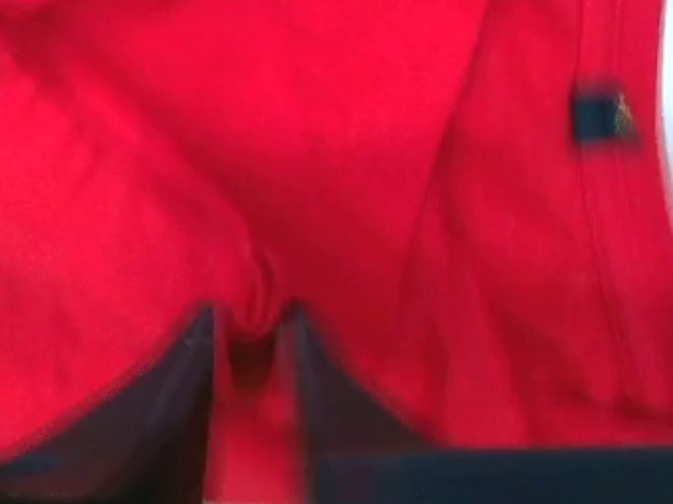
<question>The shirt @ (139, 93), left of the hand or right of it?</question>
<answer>left</answer>
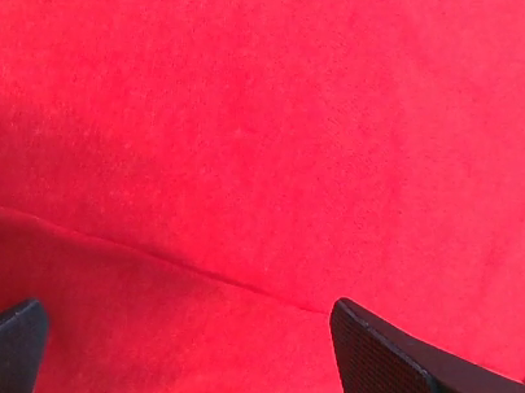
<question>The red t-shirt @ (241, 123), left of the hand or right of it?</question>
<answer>right</answer>
